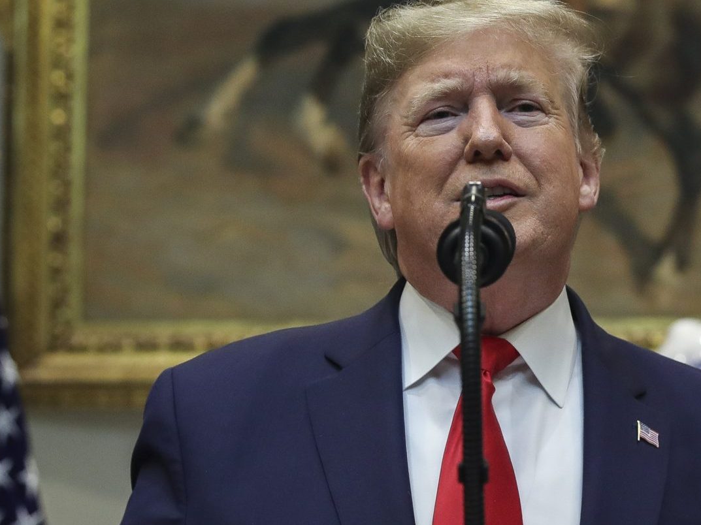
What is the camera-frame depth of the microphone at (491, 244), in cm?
201.4
